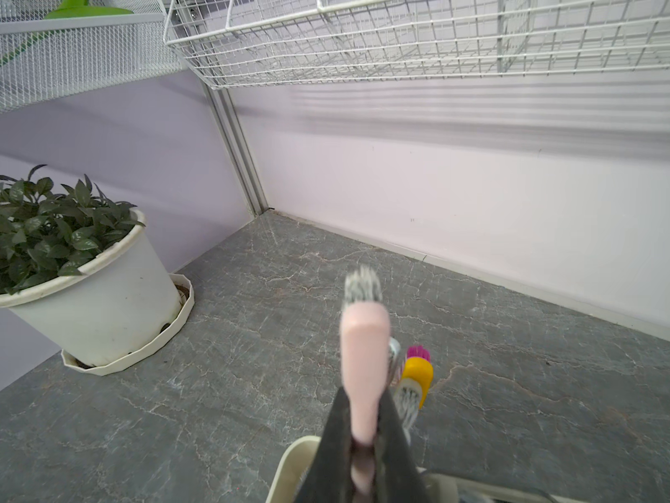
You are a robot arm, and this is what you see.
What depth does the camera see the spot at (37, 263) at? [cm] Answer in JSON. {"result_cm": 30.3}
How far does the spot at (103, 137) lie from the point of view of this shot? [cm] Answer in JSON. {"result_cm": 47.1}
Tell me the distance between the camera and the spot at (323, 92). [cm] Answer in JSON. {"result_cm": 42.1}
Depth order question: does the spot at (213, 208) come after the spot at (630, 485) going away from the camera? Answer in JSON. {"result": true}
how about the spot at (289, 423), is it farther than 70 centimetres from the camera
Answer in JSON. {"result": false}
